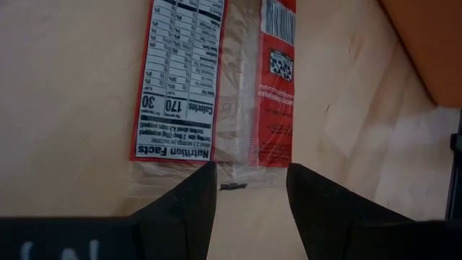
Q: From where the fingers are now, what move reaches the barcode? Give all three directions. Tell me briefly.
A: 2.0 cm right, 7.5 cm up and 7.6 cm forward, gripper frame.
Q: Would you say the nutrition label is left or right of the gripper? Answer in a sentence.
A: For the nutrition label, it's left.
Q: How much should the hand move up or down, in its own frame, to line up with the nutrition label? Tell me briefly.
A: Just 3.5 cm up.
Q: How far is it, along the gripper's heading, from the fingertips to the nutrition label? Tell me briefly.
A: Approx. 2.7 cm.
